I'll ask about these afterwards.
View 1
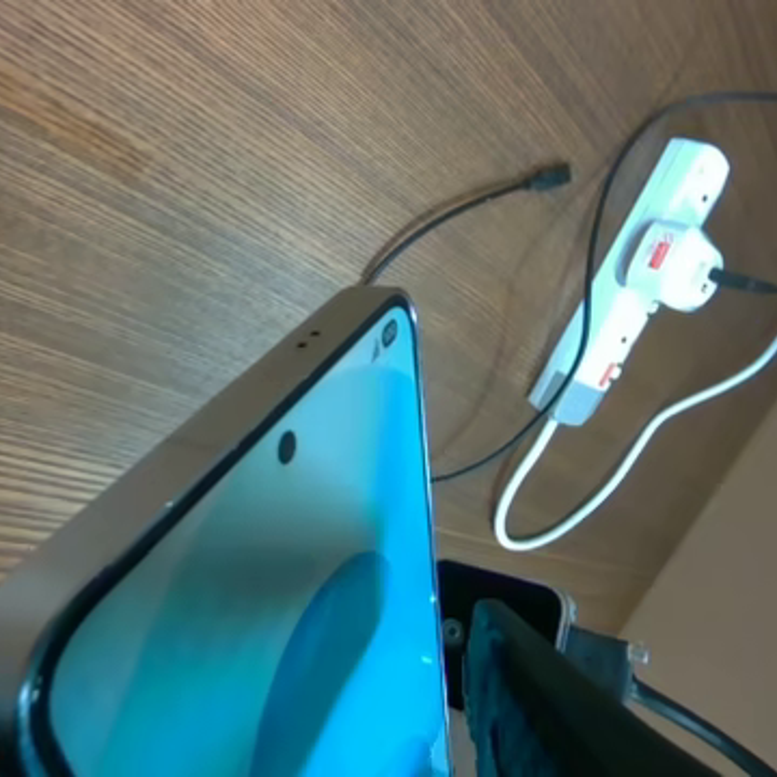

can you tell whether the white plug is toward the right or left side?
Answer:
right
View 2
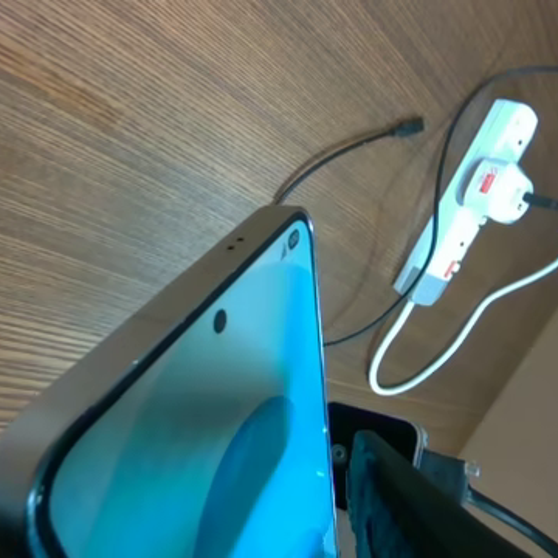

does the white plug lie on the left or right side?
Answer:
right
